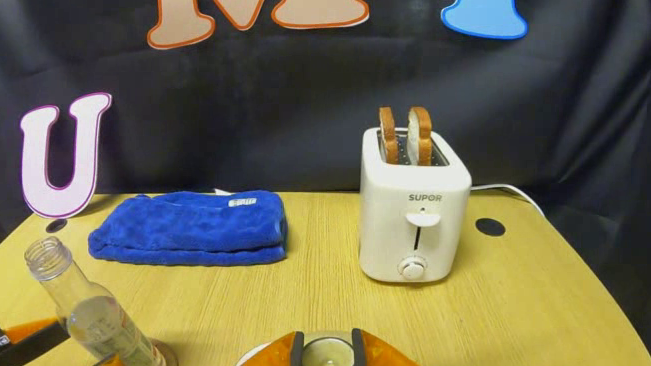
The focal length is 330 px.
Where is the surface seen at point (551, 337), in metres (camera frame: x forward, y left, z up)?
(0.271, -0.273, -0.205)

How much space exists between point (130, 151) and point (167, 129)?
118 mm

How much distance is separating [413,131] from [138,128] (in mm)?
530

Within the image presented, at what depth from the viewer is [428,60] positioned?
1.613ft

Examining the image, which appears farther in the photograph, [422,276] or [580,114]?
[580,114]

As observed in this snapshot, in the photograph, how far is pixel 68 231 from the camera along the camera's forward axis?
494mm

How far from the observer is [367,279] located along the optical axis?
1.331 ft

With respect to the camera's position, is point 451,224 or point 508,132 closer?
point 451,224

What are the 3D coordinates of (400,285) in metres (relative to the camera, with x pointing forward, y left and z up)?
(0.392, -0.099, -0.151)

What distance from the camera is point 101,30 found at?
0.432 meters

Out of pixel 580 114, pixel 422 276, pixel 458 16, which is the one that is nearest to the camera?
pixel 422 276

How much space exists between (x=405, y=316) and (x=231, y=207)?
345 millimetres

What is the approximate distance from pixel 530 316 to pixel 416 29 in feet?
1.686

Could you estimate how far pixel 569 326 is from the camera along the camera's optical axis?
0.916 ft

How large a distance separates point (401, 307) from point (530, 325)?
0.171 m

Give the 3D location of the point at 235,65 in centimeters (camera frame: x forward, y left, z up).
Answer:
(51.2, 15.6, 23.5)

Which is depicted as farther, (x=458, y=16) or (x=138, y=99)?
(x=138, y=99)

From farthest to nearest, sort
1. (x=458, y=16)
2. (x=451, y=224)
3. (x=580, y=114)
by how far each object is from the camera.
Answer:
(x=580, y=114) > (x=458, y=16) > (x=451, y=224)

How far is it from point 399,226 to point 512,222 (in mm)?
309

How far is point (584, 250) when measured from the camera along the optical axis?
595 mm

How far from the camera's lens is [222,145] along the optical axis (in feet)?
1.972

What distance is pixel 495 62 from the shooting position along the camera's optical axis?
1.545 ft

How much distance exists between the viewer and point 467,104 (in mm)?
516
